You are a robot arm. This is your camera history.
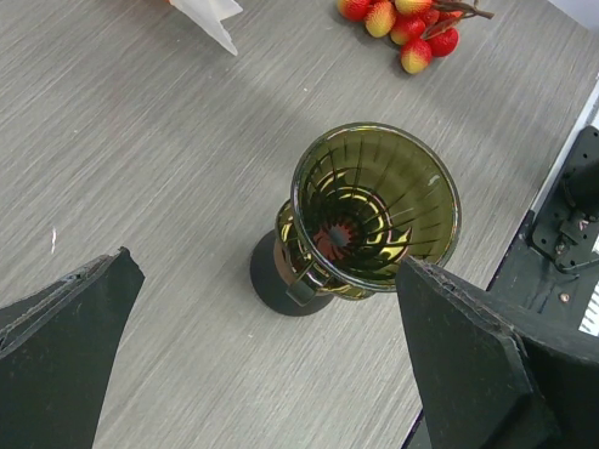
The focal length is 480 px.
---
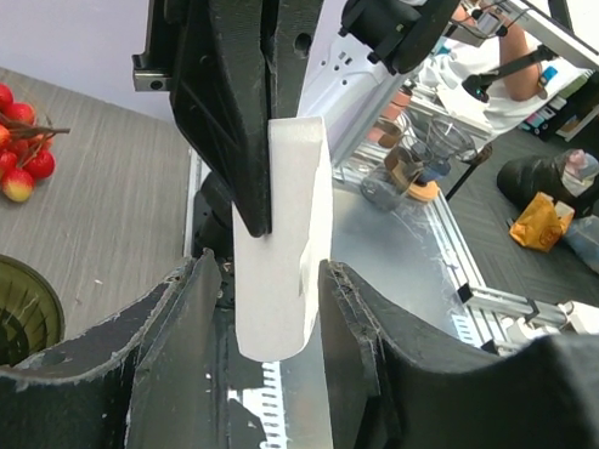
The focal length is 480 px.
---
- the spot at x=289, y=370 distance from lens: 59cm.
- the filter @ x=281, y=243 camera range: 20cm.
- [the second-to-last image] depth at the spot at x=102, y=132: 47cm.
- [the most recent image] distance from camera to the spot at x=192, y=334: 12cm.
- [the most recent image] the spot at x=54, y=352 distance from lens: 7cm.
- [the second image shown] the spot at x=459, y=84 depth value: 148cm.
